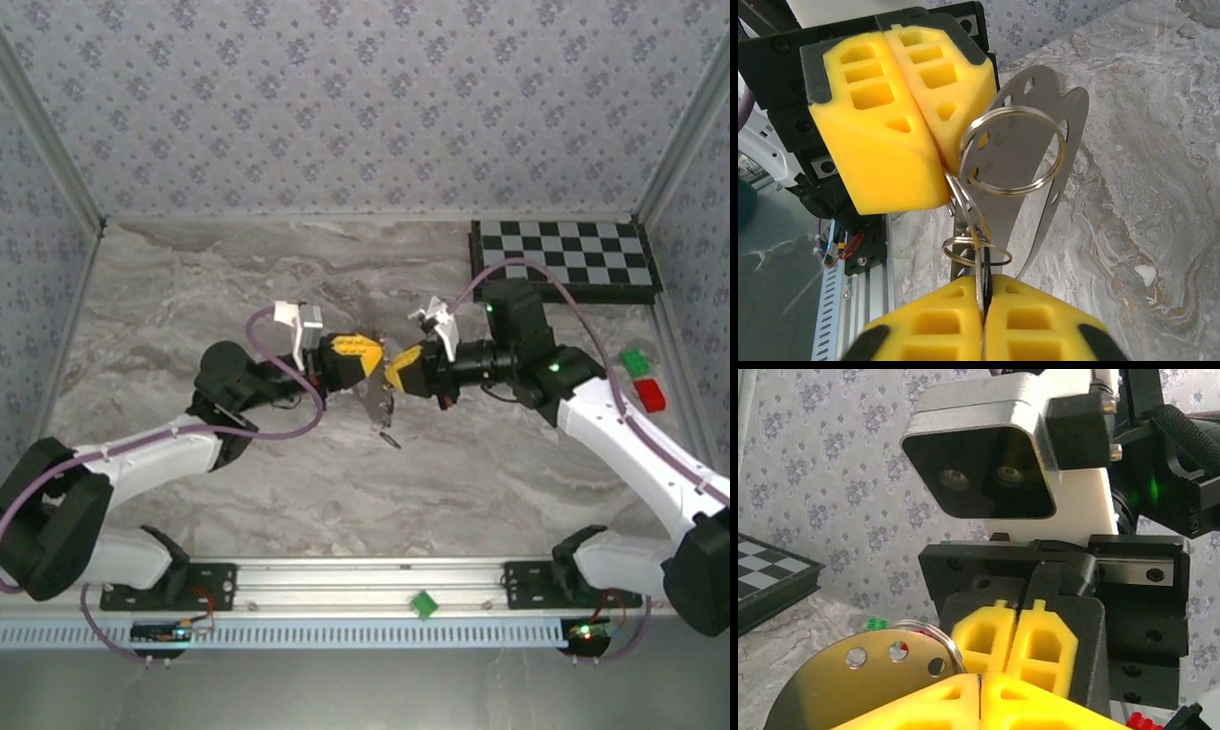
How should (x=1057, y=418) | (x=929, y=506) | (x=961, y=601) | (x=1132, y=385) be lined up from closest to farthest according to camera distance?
(x=1057, y=418) < (x=961, y=601) < (x=1132, y=385) < (x=929, y=506)

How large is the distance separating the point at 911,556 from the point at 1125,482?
1.801 ft

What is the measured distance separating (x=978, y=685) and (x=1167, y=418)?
18.0 cm

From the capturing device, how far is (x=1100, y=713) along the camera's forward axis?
0.13 meters

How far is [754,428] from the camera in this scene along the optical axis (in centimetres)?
73.1

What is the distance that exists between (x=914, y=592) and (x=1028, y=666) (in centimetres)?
64.9

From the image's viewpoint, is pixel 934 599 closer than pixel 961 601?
No

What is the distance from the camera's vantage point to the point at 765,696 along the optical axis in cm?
45.7

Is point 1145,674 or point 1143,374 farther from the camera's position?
point 1143,374

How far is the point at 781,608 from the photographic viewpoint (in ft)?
2.00

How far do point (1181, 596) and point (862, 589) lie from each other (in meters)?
0.68

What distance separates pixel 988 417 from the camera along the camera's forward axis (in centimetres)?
11.6

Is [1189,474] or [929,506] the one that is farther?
[929,506]

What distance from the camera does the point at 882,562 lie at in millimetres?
754

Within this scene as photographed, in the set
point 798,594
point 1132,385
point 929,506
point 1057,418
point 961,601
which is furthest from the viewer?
point 929,506

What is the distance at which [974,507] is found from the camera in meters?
0.15

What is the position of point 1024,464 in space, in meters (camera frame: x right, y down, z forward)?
(0.013, -0.024, 0.123)

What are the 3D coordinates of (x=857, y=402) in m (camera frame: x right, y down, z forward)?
(-0.201, -0.243, 0.695)

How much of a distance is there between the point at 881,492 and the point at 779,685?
1.166 ft

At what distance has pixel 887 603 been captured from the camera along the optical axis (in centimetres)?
77.0

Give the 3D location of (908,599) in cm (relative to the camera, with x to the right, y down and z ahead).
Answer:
(-12.5, 8.9, 76.2)

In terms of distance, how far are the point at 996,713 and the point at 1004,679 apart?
0.01m

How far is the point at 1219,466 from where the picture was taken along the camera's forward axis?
0.20 m
